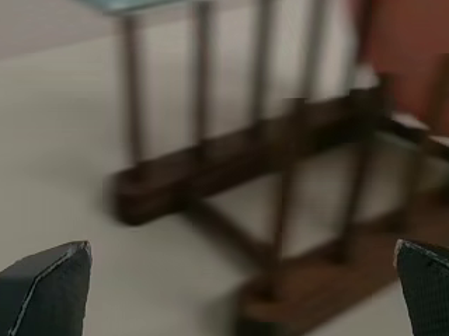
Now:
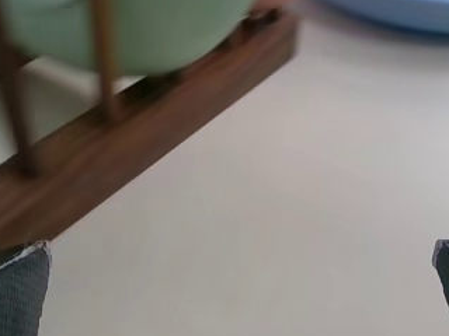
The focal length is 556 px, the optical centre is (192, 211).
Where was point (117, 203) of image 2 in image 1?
[399, 296]
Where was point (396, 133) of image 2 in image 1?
out of view
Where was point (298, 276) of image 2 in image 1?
out of view
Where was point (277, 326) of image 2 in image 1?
out of view
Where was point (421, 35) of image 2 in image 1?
out of view
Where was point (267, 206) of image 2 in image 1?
out of view
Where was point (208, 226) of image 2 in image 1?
out of view
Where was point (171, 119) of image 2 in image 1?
out of view
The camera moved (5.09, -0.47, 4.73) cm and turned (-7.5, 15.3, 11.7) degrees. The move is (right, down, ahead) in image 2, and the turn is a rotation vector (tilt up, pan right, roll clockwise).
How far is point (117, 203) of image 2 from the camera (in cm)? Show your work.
Match in image 1: (399, 296)
Lens distortion: small
With the camera's turn undone = (399, 296) rotated by (7.5, -15.3, -11.7) degrees = (246, 194)
Shift in x = 246 - 117 = 129 px
Pixels from centre = 246 - 192 = 54 px
Depth = (focal length * move right - pixels from centre * move ahead) / shift = (556 * 5.09 - 54 * 4.73) / 129 = (2830.04 - 255.42) / 129 = 2574.62 / 129 = 20.0 cm
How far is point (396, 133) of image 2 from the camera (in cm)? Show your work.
Match in image 1: out of view, so can't triangulate
Estimated depth ≈ 22.8 cm
